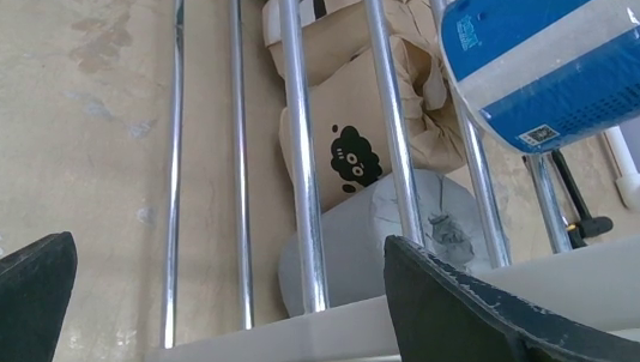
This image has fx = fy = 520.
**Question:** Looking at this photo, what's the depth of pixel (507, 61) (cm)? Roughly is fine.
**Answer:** 28 centimeters

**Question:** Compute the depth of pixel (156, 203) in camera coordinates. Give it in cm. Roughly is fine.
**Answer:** 37 centimeters

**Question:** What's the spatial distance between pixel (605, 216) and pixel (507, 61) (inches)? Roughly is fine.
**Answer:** 21 inches

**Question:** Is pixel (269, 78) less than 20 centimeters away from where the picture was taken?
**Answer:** No

